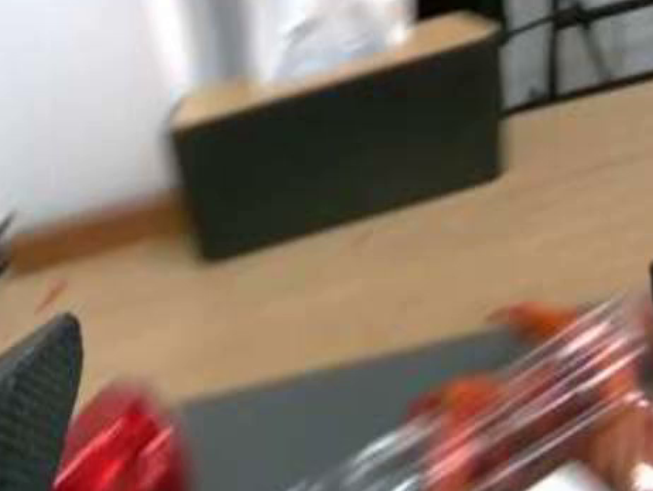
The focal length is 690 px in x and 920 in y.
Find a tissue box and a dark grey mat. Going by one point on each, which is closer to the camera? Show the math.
Tissue box: at (341, 135), depth: about 50.3 cm
Dark grey mat: at (290, 433), depth: about 35.8 cm
Comparison: 35.8 < 50.3
Closer to the camera: dark grey mat
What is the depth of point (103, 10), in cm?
54.9
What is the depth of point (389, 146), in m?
0.508
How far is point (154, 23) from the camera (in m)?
0.551
